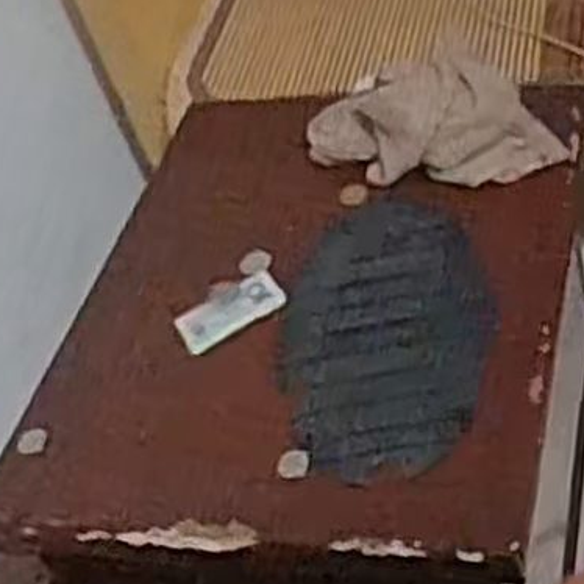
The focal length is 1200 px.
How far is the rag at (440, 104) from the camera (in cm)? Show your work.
Opposite edges: (307, 150), (572, 151)
Actual span: about 18.5 cm
Span in pixels = sqrt((572 - 307)^2 + (151 - 150)^2) = 265 px
Distance from the camera = focal length * actual span / span in pixels = 1200 * 18.5 / 265 = 83.8 cm
